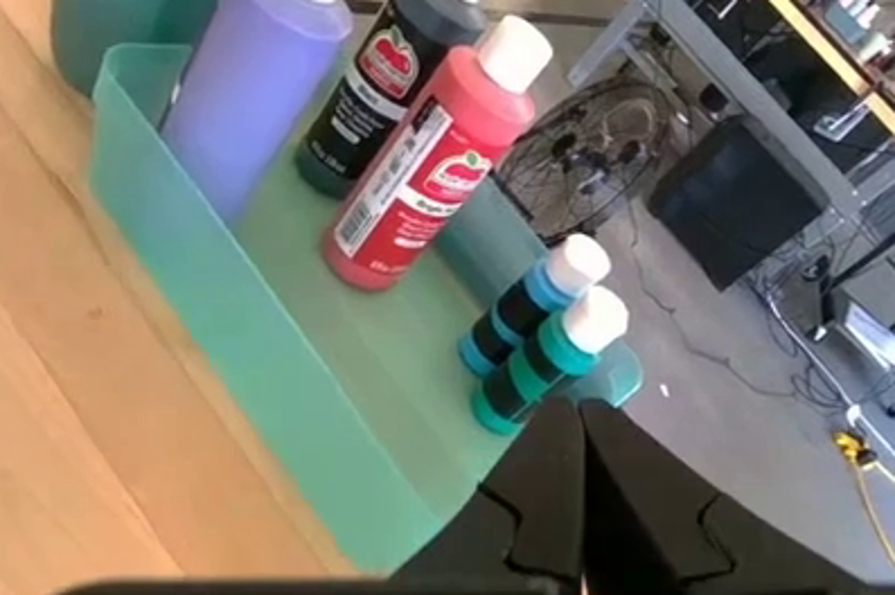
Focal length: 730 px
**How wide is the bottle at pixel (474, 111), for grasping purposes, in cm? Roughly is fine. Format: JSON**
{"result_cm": 5}

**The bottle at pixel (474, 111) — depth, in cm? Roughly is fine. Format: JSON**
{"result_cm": 33}

